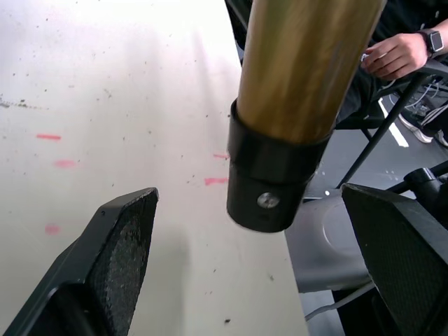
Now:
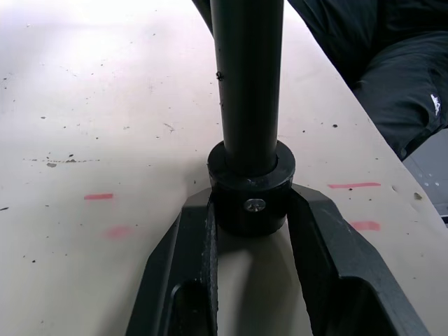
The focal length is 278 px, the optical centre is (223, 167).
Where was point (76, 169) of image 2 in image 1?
[28, 112]
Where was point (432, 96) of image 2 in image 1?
hidden
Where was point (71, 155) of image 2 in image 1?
[22, 100]
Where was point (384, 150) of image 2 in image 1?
hidden
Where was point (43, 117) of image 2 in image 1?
out of view
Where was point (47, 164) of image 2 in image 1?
[1, 104]
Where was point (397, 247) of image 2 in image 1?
hidden
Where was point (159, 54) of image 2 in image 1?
[104, 24]
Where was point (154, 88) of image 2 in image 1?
[97, 56]
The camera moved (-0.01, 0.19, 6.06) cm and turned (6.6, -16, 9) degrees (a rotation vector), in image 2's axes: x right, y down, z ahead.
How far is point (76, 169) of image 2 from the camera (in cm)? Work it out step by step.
Same point in image 1: (28, 112)
Lens distortion: small
With the camera's turn undone = (28, 112) rotated by (-6.6, 16, -9) degrees = (125, 171)
Shift in x = 125 - 76 = 49 px
Pixels from centre = 125 - 223 = -98 px
Depth = (focal length × move right - pixels from centre × move ahead) / shift = (278 × (-0.01) - (-98) × 6.06) / 49 = (-2.78 - (-593.88)) / 49 = 591.1 / 49 = 12.1 cm
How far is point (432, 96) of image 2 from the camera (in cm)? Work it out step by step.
Same point in image 1: hidden, so can't triangulate
Depth by eye ≈ 46.6 cm
